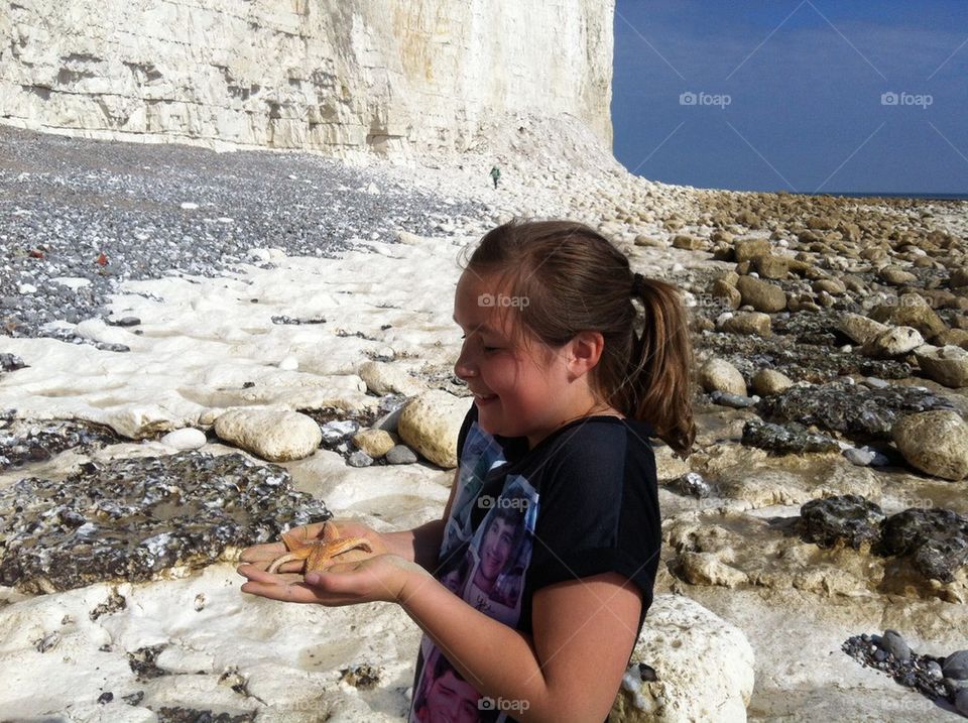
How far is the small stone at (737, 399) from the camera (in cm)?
554.3
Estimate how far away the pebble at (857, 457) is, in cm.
454.3
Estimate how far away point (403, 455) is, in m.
4.26
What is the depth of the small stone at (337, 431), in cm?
449.6
